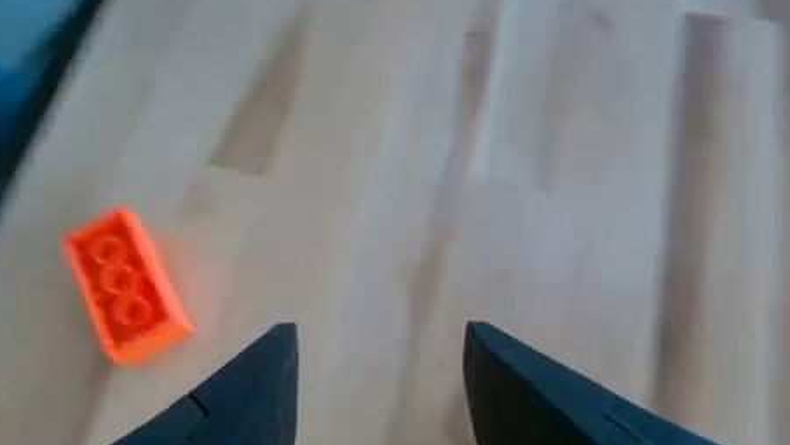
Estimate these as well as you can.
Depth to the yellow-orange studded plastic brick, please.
0.243 metres
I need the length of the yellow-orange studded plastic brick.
0.066 metres
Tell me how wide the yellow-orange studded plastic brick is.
0.036 metres
